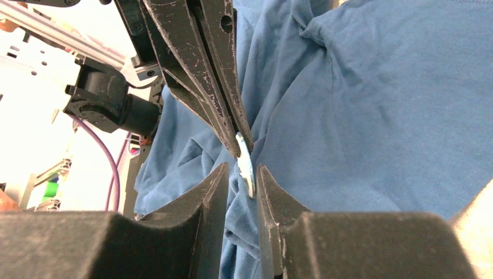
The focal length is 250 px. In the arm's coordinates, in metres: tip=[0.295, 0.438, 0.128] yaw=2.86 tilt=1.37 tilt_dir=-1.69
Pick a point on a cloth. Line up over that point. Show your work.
Cloth: pixel (365, 74)
Spot straight below the gripper: (321, 199)
Offset right in the image ≈ 0.061 m
Offset up in the image ≈ 0.105 m
Image right, in the arm's axes = (cos(yaw), sin(yaw)) = (cos(2.86), sin(2.86)) = (-0.961, 0.278)
Image up, in the arm's axes = (-sin(yaw), cos(yaw)) = (-0.278, -0.961)
Move = offset right × image right + offset up × image up = 0.061 × (-0.961, 0.278) + 0.105 × (-0.278, -0.961) = (-0.088, -0.084) m
Goal = tip + move = (0.295, 0.438) + (-0.088, -0.084) = (0.207, 0.354) m
Distance to move = √((-0.088)² + (-0.084)²) = 0.122 m
Already lined up (within 0.02 m)? 0.122 ≥ 0.02, so no
